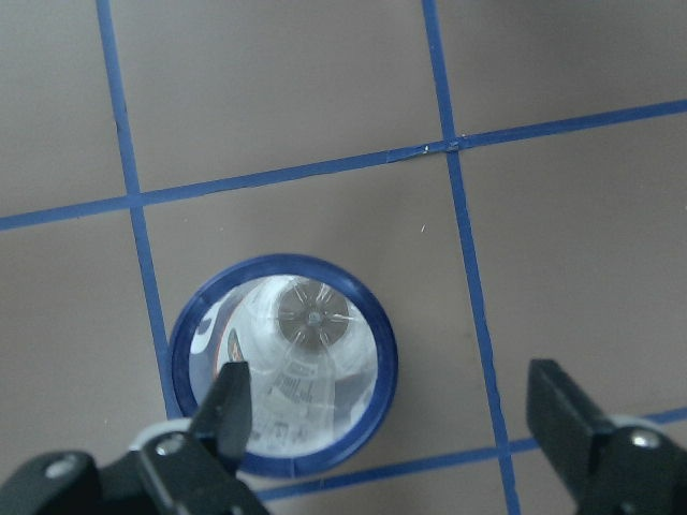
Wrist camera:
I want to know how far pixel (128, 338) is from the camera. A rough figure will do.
Pixel (128, 338) lies at roughly 0.38 m from the camera.
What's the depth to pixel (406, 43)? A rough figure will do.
Pixel (406, 43) is at a depth of 0.39 m.
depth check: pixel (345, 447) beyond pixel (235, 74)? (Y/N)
N
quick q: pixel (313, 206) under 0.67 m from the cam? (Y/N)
Y
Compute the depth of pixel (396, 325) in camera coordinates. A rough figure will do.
The range from the camera to pixel (396, 325) is 0.39 m.
